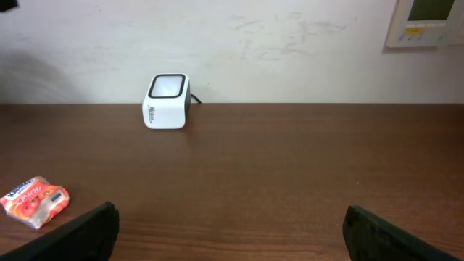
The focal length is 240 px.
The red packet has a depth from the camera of 29.7 cm.
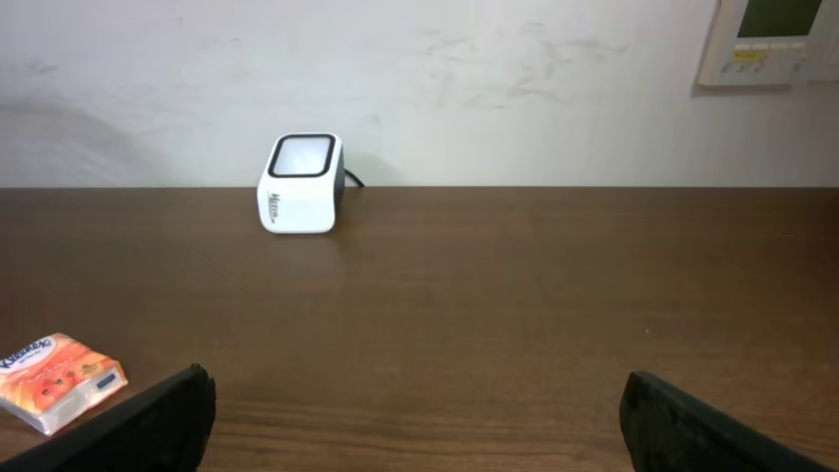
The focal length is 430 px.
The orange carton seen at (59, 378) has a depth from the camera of 28.6 cm.
